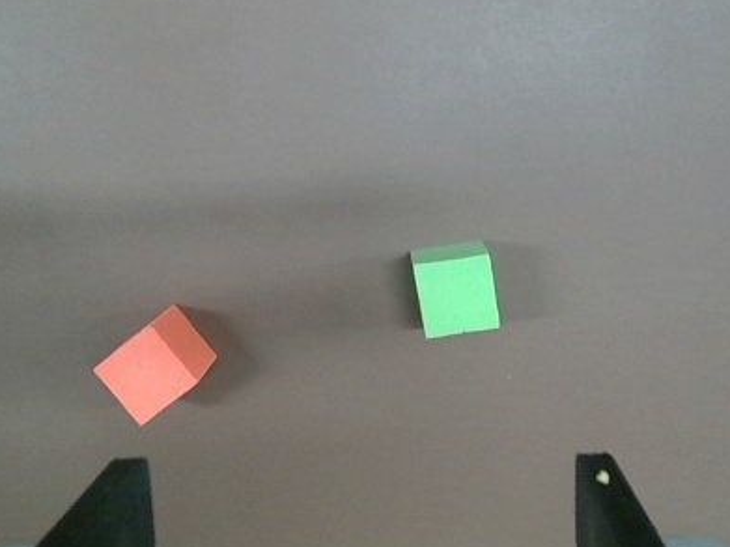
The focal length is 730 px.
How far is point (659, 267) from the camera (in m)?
0.61
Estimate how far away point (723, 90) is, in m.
0.59
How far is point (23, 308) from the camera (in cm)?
61.8
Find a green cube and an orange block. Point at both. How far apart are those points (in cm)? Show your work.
Green cube: at (456, 284), depth ≈ 55.5 cm
Orange block: at (161, 363), depth ≈ 56.4 cm
Gap in the image plane ≈ 23.8 cm
Depth gap = 56.4 - 55.5 = 0.9 cm
Total distance = √(gap in the image plane² + depth gap²) = √(23.8² + 0.9²) = 23.8 cm
